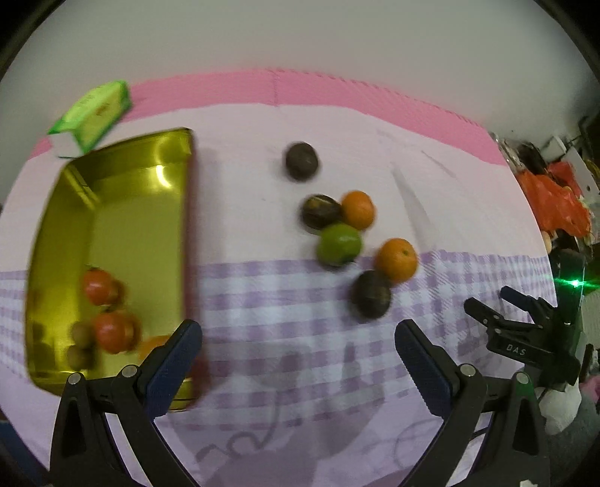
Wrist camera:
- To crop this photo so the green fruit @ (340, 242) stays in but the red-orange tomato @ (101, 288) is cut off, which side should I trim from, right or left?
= left
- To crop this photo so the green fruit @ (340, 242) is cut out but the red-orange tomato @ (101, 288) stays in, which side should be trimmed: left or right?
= right
